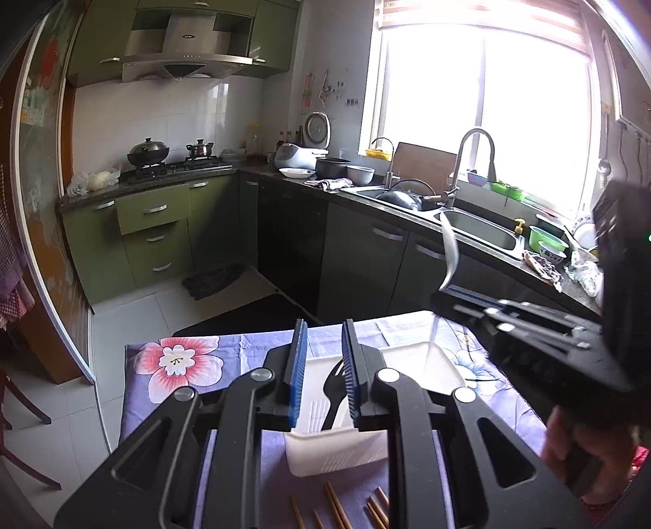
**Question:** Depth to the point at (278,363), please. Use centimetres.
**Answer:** 8.8

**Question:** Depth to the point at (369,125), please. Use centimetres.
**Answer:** 147.4

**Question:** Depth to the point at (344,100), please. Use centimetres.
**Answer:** 146.0

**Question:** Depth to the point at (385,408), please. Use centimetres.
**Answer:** 6.6

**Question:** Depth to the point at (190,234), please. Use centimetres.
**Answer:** 152.8

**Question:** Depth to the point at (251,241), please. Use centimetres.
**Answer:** 173.8

